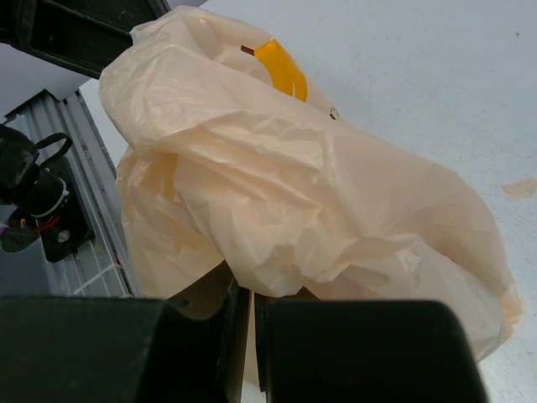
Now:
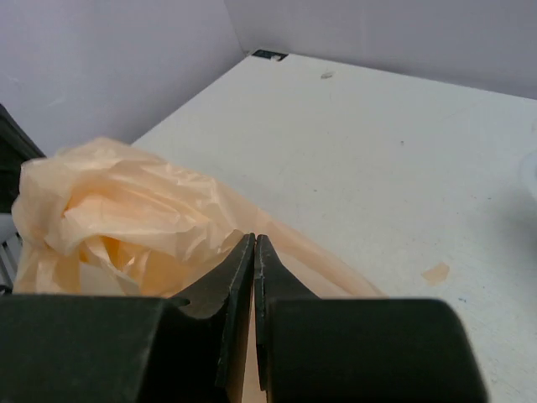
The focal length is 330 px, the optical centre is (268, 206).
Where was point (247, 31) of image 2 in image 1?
out of view
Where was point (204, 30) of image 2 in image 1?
out of view
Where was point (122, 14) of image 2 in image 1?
out of view
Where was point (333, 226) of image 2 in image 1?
[407, 122]
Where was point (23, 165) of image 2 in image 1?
moved
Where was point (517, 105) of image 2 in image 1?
out of view
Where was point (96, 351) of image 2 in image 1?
on the gripper
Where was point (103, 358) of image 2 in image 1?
on the gripper
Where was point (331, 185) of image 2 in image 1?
[413, 77]
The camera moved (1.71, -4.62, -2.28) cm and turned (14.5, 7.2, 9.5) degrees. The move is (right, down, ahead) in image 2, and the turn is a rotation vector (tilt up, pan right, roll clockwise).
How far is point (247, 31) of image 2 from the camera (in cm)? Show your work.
In image 1: out of view, so can't triangulate
Depth by eye ≈ 84.4 cm
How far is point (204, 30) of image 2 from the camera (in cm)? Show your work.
In image 1: out of view, so can't triangulate
Depth by eye ≈ 80.2 cm
